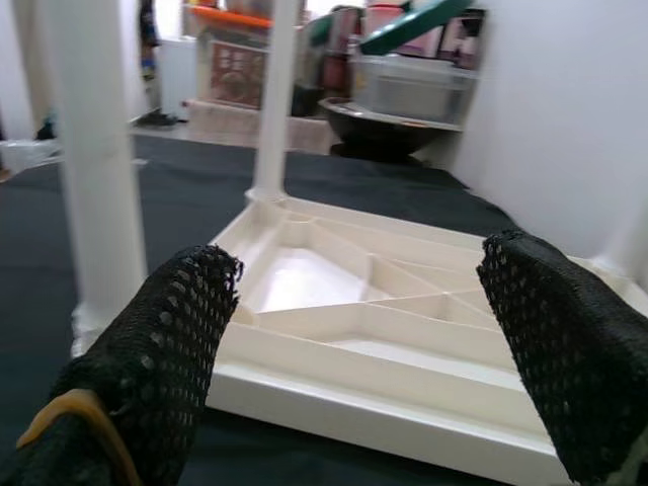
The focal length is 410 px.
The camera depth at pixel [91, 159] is 19.1 cm.
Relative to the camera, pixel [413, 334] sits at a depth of 34.3 cm.
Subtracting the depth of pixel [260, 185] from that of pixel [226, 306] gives -43.3 cm.
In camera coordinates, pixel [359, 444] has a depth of 25.3 cm.
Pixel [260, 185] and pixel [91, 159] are 34.0 cm apart.
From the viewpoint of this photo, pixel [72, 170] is 19.0 cm away.
